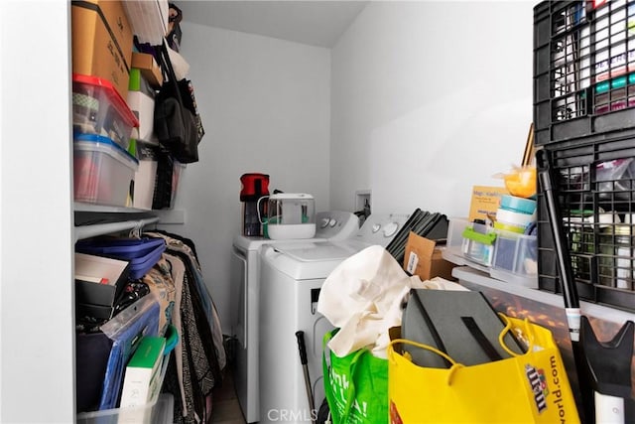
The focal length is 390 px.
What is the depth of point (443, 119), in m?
1.76
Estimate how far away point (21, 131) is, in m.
0.86
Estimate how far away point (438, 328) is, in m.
0.90
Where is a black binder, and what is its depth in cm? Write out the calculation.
Pixel: (454, 328)
Edge pixels: (403, 316), (523, 348)
Span in pixels = sqrt((523 - 403)^2 + (348 - 316)^2) = 124 px
True span ≈ 28.7 cm
Distance = focal length * true span / span in pixels = 390 * 28.7 / 124 = 90.3 cm
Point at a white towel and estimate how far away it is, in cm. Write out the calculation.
Pixel: (368, 300)
Edge pixels: (328, 343), (402, 268)
Span in pixels = sqrt((402 - 328)^2 + (343 - 268)^2) = 105 px
True span ≈ 28.7 cm
Distance = focal length * true span / span in pixels = 390 * 28.7 / 105 = 106.6 cm
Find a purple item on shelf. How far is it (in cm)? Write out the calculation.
Pixel: (127, 251)
Edge pixels: (75, 245), (160, 256)
Span in pixels = sqrt((160 - 75)^2 + (256 - 245)^2) = 86 px
True span ≈ 25.7 cm
Distance = focal length * true span / span in pixels = 390 * 25.7 / 86 = 116.5 cm
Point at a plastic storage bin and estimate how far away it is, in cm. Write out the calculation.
Pixel: (493, 251)
Edge pixels: (447, 234), (536, 267)
Span in pixels = sqrt((536 - 447)^2 + (267 - 234)^2) = 95 px
True span ≈ 24.4 cm
Distance = focal length * true span / span in pixels = 390 * 24.4 / 95 = 100.2 cm
